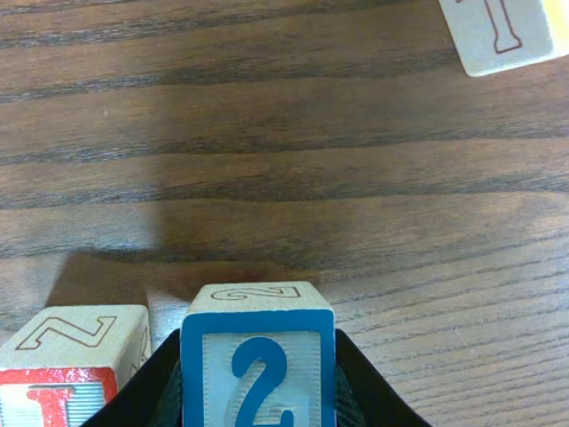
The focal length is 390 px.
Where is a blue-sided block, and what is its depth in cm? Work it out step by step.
Pixel: (259, 350)
Opposite edges: (181, 354), (334, 354)
Size in the image = 334 - 181 = 153 px
True size: about 3.1 cm
Distance from the camera = focal length * true size / size in the image = 390 * 3.1 / 153 = 7.9 cm
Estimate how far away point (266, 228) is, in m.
0.11
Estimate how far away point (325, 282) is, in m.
0.11
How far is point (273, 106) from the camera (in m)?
0.10
